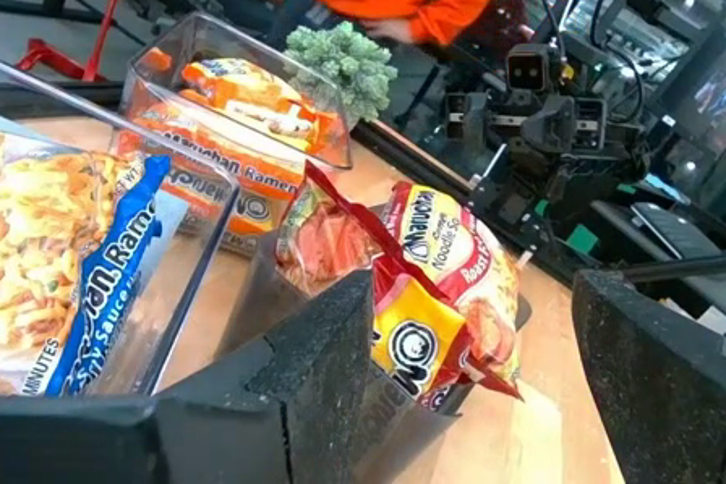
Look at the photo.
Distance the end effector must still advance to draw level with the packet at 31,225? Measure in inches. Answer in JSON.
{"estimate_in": 2.0}
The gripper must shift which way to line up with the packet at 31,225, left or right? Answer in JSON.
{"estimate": "left"}
